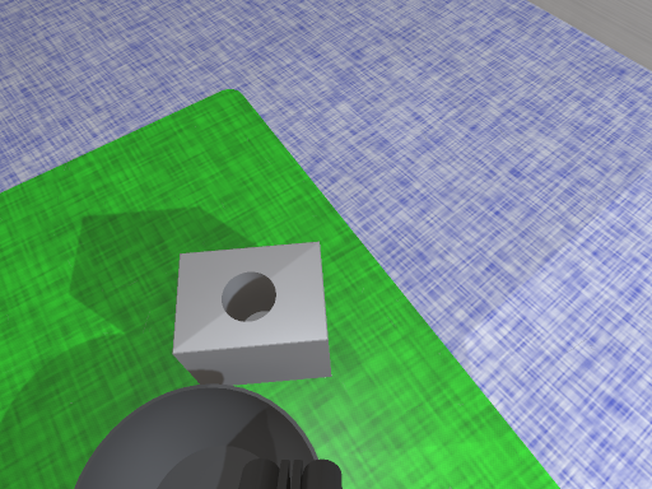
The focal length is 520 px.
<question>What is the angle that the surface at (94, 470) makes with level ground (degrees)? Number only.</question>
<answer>81</answer>
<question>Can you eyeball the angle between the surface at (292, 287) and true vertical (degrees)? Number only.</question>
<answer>90</answer>
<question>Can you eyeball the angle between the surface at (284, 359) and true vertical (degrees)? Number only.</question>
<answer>0</answer>
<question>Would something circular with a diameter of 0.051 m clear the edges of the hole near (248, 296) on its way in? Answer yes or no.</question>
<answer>no</answer>
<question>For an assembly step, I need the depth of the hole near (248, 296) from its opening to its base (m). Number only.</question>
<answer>0.057</answer>
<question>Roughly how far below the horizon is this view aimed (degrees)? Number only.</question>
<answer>60</answer>
